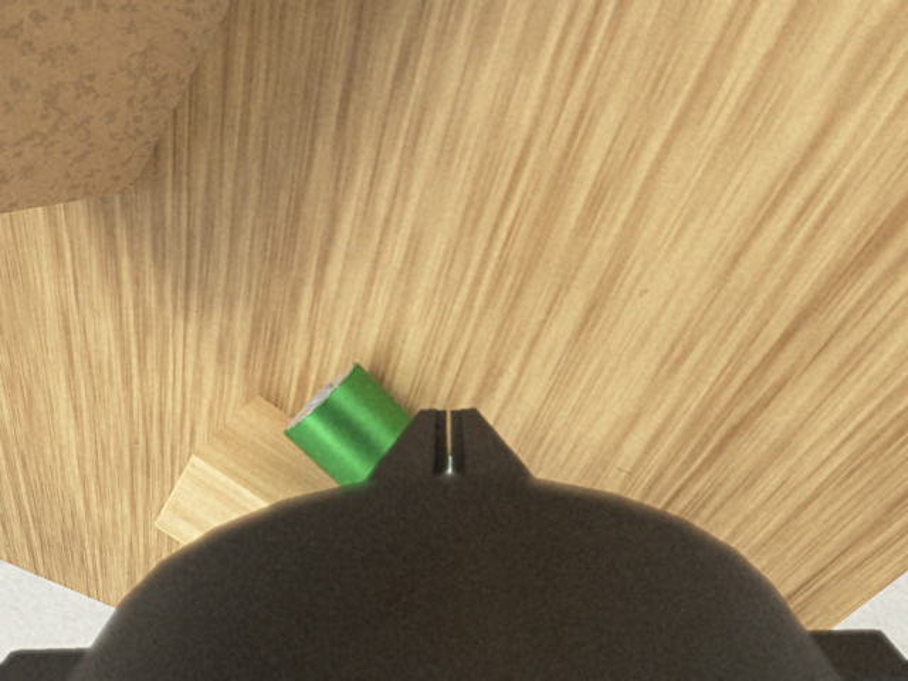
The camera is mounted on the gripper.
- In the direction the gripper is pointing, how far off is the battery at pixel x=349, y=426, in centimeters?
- 2.7 centimeters
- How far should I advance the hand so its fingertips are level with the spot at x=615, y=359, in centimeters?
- 3.8 centimeters
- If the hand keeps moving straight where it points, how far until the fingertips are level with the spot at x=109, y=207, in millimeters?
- 75 millimeters
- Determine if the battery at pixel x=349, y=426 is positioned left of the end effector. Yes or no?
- Yes
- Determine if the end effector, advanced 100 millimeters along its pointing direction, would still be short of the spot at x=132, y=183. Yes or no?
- No
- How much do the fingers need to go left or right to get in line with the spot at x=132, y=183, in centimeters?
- Left by 10.2 centimeters
